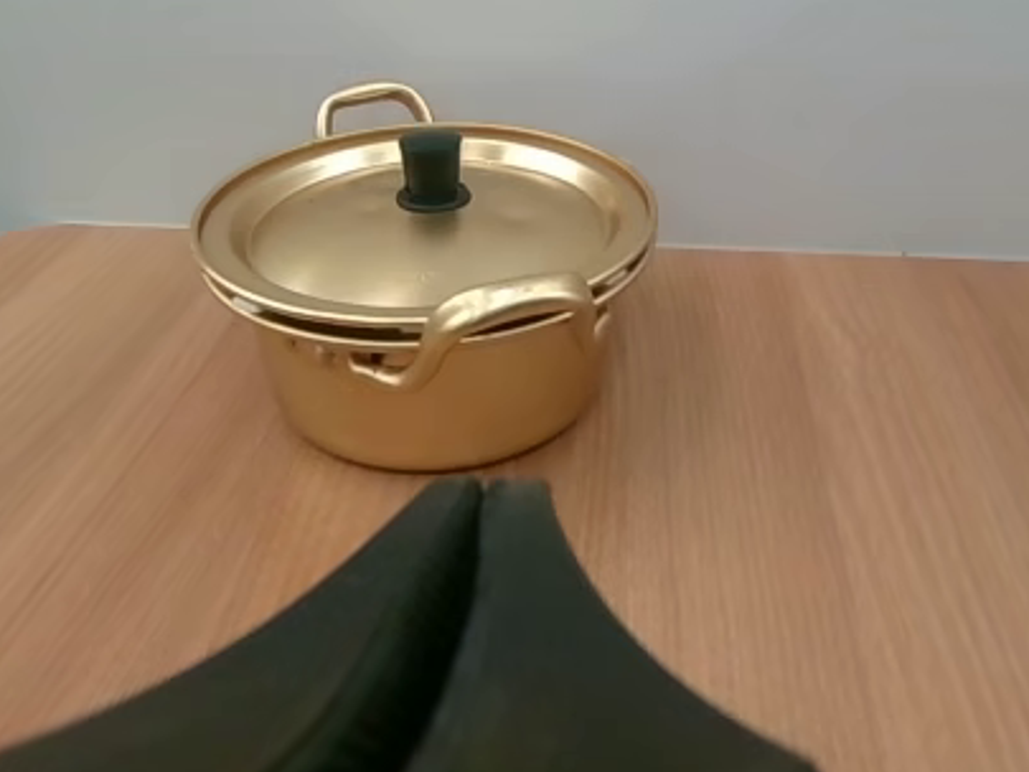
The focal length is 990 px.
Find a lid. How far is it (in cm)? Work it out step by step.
Pixel: (359, 227)
Edges: (205, 200), (654, 215)
Span in the image = √((654 - 205)² + (215 - 200)²) = 449 px
Physical span ≈ 16.9 cm
Depth = focal length × physical span / span in the image = 990 × 16.9 / 449 = 37.3 cm
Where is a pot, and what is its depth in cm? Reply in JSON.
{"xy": [428, 272], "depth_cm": 32.2}
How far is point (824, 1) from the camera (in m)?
0.441
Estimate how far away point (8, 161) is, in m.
0.509
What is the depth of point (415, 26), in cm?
45.9
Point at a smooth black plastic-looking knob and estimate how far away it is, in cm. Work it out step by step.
Pixel: (433, 156)
Edges: (433, 130), (433, 212)
Span in the image = 212 - 130 = 82 px
Physical span ≈ 2.9 cm
Depth = focal length × physical span / span in the image = 990 × 2.9 / 82 = 35.0 cm
